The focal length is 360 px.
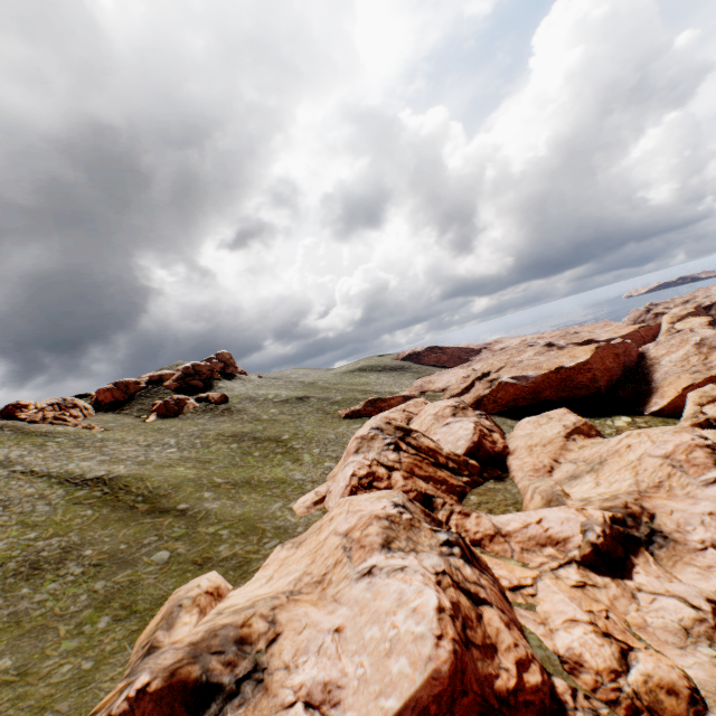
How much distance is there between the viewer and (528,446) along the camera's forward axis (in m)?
41.9

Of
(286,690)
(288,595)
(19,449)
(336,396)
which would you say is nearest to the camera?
(286,690)

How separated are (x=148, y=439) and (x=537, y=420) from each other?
55649 mm

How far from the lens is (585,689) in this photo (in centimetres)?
1689

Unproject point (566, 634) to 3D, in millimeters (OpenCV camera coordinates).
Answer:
(11083, 14707, 19016)

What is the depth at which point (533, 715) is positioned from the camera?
14.2 metres

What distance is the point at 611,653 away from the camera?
17484mm

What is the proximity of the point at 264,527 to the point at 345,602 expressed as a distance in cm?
1483

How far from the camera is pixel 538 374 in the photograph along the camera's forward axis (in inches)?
2448

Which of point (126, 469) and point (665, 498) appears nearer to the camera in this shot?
point (665, 498)

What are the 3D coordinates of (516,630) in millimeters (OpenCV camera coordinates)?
(7545, 12983, 17062)

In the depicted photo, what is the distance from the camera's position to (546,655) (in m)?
18.7

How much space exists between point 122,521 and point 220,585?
13506 millimetres

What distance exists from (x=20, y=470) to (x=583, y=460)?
57.9 m

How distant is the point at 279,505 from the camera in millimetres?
34344

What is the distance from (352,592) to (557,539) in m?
16.8

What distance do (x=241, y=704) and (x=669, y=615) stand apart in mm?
22504

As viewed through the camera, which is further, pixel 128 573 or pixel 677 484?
pixel 677 484

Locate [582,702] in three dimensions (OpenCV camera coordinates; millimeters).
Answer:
(10054, 15420, 16047)

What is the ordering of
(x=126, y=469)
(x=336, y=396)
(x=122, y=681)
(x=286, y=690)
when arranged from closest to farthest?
(x=286, y=690), (x=122, y=681), (x=126, y=469), (x=336, y=396)

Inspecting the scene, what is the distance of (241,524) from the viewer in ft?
100

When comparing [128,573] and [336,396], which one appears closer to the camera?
[128,573]

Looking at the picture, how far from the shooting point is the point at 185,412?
2547 inches
